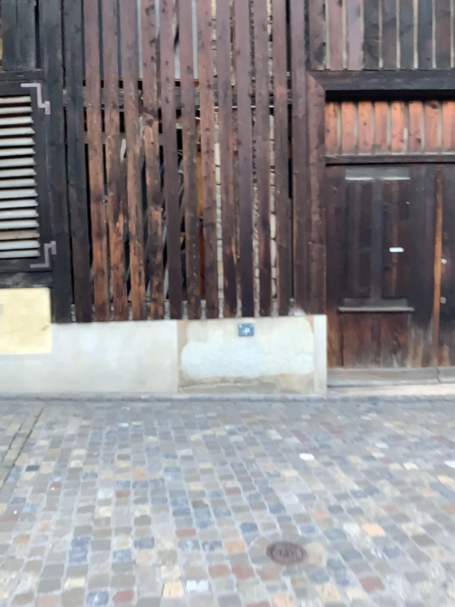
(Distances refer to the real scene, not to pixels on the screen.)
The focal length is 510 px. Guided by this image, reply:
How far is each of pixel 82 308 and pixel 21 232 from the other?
2.89 ft

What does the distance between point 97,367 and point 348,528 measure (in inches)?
115

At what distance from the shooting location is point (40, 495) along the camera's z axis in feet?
9.37

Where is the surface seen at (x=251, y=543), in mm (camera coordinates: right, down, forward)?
(117, 1166, 2420)

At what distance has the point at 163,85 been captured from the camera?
4668 millimetres

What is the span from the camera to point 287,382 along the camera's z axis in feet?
16.3

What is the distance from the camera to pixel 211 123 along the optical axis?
4762mm

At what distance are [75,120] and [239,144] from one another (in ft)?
4.94

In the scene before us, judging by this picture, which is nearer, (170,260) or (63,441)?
(63,441)

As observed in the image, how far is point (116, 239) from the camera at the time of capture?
4.74 m

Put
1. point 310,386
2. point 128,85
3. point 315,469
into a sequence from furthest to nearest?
1. point 310,386
2. point 128,85
3. point 315,469

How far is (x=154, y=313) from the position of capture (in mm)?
4824

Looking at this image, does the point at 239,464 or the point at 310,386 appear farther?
the point at 310,386

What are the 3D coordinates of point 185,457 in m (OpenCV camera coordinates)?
(-0.28, 1.07, 3.41)

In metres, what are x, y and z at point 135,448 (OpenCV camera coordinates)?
(-0.64, 1.05, 3.56)

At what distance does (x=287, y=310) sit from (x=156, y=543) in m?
2.84

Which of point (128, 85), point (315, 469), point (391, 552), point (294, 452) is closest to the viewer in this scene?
point (391, 552)

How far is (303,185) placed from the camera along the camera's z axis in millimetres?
4801

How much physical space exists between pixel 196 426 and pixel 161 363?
98 centimetres

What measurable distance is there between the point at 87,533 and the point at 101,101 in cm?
366

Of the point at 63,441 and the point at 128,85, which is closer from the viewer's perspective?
the point at 63,441

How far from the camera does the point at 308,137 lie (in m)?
4.78

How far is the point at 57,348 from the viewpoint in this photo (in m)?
4.73
